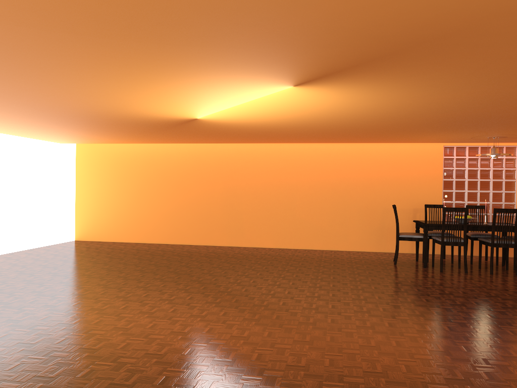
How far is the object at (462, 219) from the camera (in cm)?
598.7
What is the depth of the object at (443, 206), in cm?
595.0
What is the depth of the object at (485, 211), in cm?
594.0
